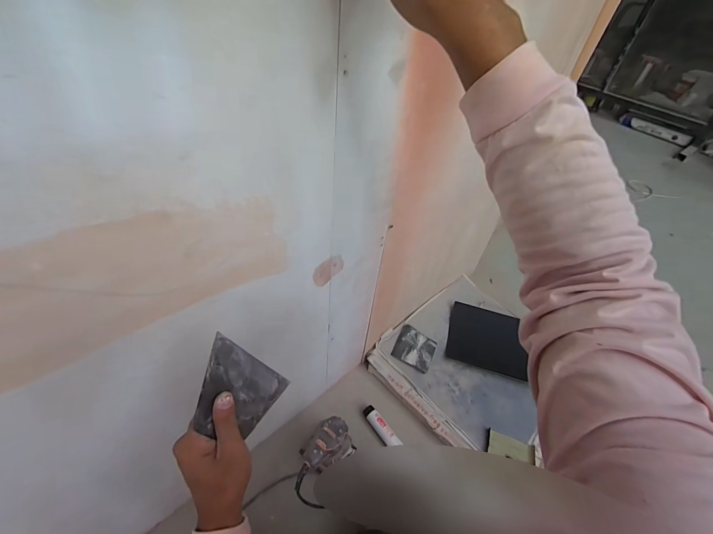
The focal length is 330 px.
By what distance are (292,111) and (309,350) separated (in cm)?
51.3

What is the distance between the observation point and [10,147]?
22.1 cm

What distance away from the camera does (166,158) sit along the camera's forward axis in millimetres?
292

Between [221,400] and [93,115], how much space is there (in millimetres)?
291

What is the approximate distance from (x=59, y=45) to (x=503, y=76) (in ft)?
0.966

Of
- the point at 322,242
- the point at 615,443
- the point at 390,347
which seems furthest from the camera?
the point at 390,347

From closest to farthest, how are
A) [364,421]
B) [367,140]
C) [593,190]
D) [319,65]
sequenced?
[593,190] → [319,65] → [367,140] → [364,421]

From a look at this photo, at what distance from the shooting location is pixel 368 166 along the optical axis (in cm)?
48.8

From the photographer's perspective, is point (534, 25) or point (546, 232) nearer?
point (546, 232)

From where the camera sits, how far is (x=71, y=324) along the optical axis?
1.079 ft

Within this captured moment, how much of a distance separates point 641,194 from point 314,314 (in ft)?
7.600

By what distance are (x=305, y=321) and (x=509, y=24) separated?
0.534 m

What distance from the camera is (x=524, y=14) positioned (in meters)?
0.532

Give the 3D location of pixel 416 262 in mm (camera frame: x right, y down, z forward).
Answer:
(156, -11, 858)

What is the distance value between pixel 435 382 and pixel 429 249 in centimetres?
39.8

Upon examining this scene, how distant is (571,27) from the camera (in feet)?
2.213

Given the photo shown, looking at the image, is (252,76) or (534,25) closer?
(252,76)

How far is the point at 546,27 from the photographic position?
1.966 feet

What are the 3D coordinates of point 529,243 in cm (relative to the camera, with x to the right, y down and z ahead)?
(15.3, -2.1, 29.0)

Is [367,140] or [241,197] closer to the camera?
[241,197]

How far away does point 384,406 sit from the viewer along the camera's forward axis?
0.929 m

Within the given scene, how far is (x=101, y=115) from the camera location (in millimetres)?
242

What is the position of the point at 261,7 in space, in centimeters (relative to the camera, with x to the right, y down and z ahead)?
(-8.0, -21.9, 27.6)
